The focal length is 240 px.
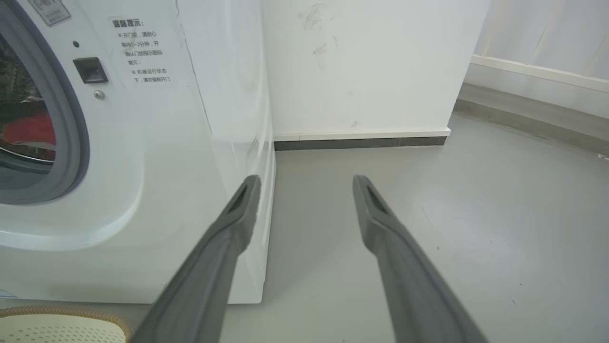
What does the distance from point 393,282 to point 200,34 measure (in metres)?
0.237

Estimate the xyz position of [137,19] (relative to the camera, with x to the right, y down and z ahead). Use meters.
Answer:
(-0.121, -0.109, 0.166)

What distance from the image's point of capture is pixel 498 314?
463 mm

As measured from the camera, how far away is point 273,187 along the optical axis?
2.561 feet

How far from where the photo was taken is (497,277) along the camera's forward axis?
1.723 feet

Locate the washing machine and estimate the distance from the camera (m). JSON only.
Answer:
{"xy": [167, 143], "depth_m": 0.231}

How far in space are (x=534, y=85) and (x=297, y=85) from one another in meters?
1.288

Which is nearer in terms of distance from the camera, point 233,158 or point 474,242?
point 233,158

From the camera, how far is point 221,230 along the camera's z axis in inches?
3.09

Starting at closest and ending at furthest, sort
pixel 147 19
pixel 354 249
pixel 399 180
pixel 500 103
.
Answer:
pixel 147 19 < pixel 354 249 < pixel 399 180 < pixel 500 103

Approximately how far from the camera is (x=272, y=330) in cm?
45.6

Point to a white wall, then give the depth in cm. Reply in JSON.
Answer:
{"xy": [361, 71], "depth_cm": 77.6}

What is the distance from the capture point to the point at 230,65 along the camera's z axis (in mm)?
297

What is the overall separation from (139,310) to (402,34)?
98.3cm

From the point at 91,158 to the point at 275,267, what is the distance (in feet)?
1.412

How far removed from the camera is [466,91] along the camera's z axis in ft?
4.203

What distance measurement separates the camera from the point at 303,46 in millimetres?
735

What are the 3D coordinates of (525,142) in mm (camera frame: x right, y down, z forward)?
(961, -113, 972)

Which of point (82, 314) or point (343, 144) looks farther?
point (343, 144)
